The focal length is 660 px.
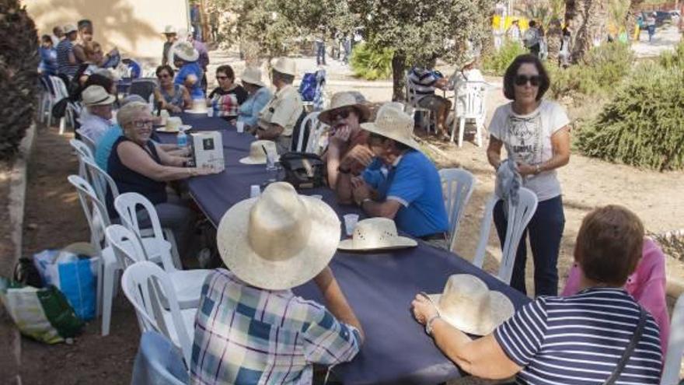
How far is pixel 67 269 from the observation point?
12.9 feet

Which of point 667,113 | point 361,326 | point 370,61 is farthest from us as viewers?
point 370,61

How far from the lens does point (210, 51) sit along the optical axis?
27.5 meters

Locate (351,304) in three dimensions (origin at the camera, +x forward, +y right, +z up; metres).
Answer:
(2.45, 0.04, -0.41)

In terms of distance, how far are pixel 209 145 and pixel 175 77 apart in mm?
4417

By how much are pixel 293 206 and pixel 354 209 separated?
1.73 m

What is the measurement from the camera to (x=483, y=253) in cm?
368

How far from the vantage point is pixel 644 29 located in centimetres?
3706

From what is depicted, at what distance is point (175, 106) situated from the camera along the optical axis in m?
7.50

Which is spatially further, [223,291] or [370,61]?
[370,61]

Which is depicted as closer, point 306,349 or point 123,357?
point 306,349

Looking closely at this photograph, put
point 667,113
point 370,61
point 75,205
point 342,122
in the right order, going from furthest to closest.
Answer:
1. point 370,61
2. point 667,113
3. point 75,205
4. point 342,122

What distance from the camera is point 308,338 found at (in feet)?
6.16

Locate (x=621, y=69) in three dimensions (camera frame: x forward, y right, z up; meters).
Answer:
(11.08, 4.68, 2.06)

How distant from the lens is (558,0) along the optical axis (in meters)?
26.0

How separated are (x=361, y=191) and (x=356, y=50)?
1458 centimetres

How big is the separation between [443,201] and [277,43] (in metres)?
11.1

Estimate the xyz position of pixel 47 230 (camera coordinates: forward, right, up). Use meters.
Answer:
(5.86, -2.61, -0.34)

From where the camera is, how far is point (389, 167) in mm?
3598

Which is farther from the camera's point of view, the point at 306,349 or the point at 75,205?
the point at 75,205

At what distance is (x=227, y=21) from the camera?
15.6 m

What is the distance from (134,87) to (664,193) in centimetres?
667

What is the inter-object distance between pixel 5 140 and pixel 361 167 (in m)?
4.96
